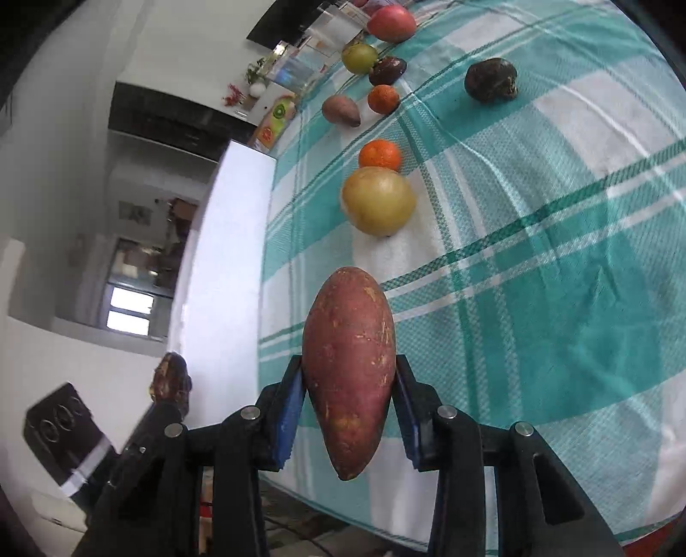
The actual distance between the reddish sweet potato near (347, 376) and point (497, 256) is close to 0.095 m.
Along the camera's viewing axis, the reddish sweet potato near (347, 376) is 0.093 m out.
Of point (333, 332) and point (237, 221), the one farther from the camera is point (237, 221).
